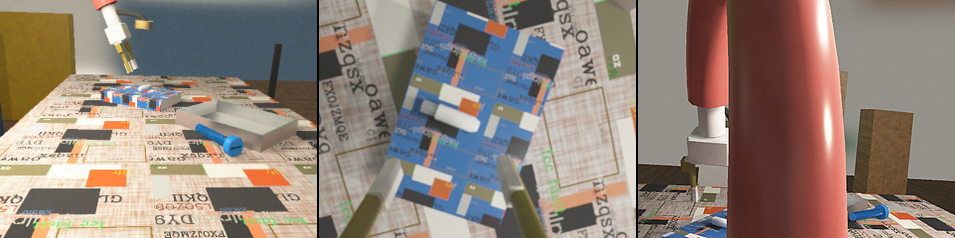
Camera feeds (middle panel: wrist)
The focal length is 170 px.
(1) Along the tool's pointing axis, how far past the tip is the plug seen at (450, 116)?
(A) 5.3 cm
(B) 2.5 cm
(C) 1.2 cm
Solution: A
